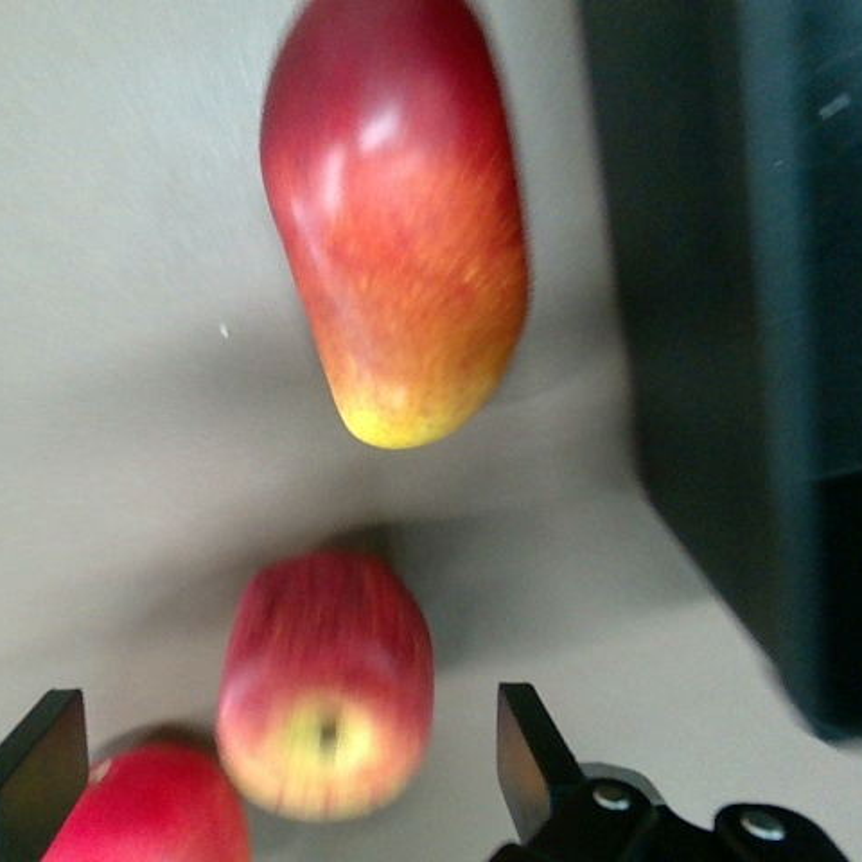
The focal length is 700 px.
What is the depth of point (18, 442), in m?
0.230
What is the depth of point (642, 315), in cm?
19.7
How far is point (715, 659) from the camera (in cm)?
25.8
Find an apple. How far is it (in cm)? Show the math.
Location: (324, 722)
Edges: (320, 820), (330, 549)
Size in pixels = sqrt((330 - 320)^2 + (820 - 549)^2) = 271 px
Actual size: about 7.5 cm
Depth = focal length * actual size / size in pixels = 700 * 7.5 / 271 = 19.4 cm
